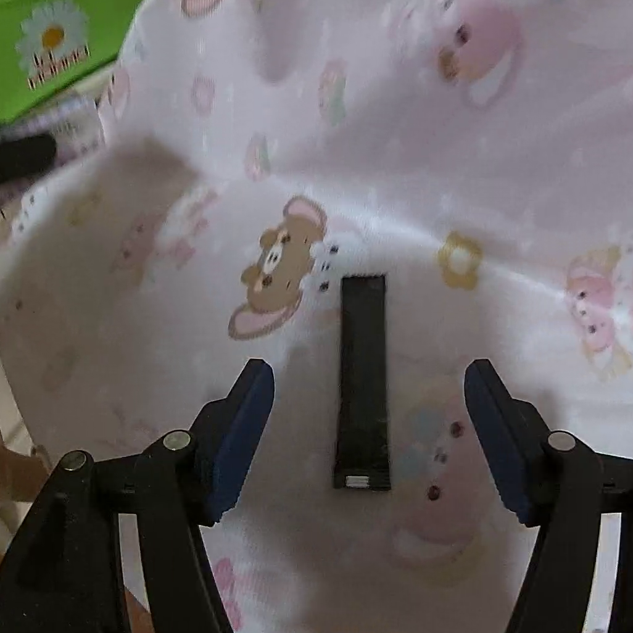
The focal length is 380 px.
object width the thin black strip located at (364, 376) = 2 cm.
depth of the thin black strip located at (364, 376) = 16 cm.
